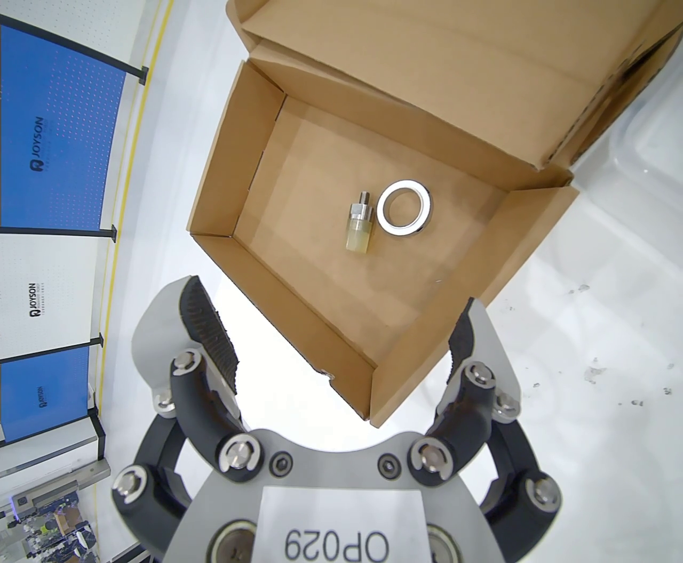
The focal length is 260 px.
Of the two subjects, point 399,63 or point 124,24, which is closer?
point 399,63

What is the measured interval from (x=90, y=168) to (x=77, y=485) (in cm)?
370.7

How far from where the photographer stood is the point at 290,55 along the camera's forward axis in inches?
8.76

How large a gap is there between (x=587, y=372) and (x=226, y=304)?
1.426 ft

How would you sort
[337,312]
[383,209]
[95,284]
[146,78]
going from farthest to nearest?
[95,284] > [146,78] > [337,312] > [383,209]

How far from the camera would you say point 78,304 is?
2.232m

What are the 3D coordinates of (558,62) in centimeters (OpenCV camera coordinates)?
(13.6, -13.0, 13.3)

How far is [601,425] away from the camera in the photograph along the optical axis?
0.575 feet

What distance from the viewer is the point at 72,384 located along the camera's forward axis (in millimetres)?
2582

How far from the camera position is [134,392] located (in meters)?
2.292

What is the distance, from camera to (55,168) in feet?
5.085

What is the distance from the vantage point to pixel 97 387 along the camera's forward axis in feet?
9.281

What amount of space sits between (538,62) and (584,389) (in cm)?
23.0

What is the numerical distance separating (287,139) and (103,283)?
2869 mm

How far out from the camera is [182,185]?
149.7 cm

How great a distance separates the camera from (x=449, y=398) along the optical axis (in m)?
0.083

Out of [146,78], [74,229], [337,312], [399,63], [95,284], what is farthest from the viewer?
[95,284]

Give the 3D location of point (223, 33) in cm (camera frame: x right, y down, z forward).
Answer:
(-51.7, -124.0, 118.2)

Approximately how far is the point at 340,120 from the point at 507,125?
0.182 meters

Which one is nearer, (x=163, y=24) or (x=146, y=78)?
(x=163, y=24)

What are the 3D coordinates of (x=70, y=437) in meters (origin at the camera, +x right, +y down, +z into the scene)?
(-3.002, 1.807, 2.703)

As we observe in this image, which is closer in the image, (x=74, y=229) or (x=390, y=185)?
(x=390, y=185)

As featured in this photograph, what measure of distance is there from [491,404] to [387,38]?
0.242m
